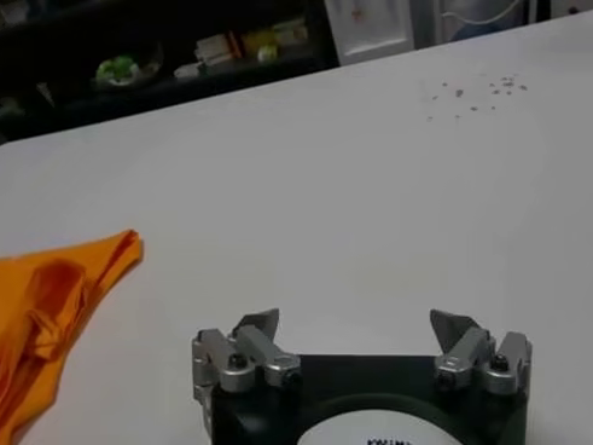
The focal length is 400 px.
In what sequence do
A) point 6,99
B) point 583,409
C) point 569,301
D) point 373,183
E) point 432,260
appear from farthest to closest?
point 6,99
point 373,183
point 432,260
point 569,301
point 583,409

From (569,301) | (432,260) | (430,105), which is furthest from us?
(430,105)

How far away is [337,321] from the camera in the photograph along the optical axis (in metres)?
0.289

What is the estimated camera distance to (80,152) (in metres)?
0.687

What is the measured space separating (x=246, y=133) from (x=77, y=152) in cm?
32.4

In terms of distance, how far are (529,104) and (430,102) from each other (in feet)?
0.359

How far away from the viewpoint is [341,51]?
5.057ft

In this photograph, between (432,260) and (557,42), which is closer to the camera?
(432,260)

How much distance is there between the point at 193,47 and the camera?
6.543ft

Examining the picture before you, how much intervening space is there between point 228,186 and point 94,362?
21.9 centimetres

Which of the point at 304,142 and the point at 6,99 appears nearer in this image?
the point at 304,142

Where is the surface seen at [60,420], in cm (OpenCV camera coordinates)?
(-17.3, 14.6, 31.0)

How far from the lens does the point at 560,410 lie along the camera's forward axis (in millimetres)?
199

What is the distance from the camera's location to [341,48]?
60.44 inches

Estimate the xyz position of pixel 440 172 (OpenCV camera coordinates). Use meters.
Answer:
(0.138, -0.048, 0.367)

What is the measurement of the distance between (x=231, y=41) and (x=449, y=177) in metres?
1.751

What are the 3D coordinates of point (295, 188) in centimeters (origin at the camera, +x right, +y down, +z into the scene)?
(0.0, -3.7, 42.4)

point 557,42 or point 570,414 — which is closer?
point 570,414

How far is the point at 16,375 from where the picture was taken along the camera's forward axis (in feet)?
1.134

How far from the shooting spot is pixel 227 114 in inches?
24.24

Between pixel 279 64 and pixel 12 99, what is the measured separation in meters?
1.638

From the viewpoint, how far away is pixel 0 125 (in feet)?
7.491

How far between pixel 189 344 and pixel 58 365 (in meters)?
0.118
